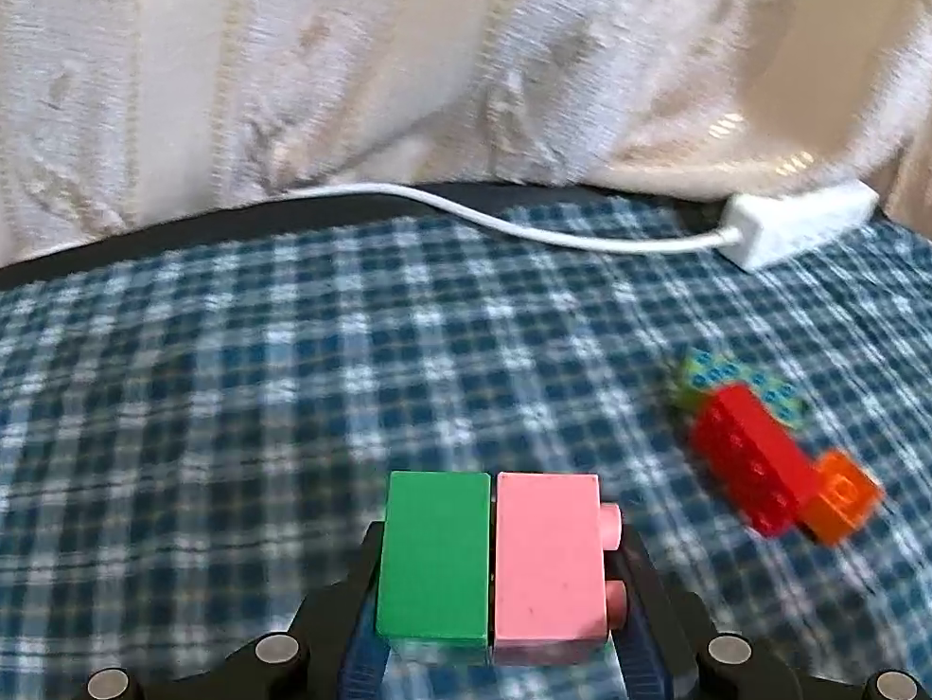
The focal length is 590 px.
Question: Suppose the image were accidentally flipped top-to-bottom. On which side of centre would the white power strip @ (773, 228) then be, right or left?
Answer: right

Question: Which direction, as seen by the camera, would carry the white power strip toward the green brick @ (437, 536) rather than away from it: right or left?
Answer: left

Question: If a sonar at the camera pinged, whose echo would come back last, the white power strip or the green brick @ (437, 536)?
Answer: the white power strip

